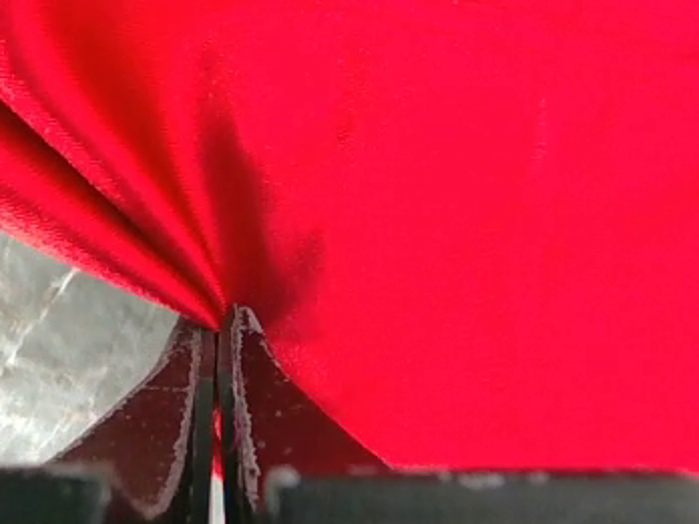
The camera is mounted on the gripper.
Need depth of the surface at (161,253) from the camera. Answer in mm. approximately 125 millimetres
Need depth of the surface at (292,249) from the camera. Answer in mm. approximately 146 millimetres
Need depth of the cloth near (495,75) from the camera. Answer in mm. approximately 151 millimetres
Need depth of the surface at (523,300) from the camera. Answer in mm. approximately 168 millimetres
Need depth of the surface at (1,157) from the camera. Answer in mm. approximately 108 millimetres
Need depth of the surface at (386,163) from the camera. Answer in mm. approximately 148 millimetres
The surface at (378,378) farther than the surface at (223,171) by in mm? approximately 28 millimetres
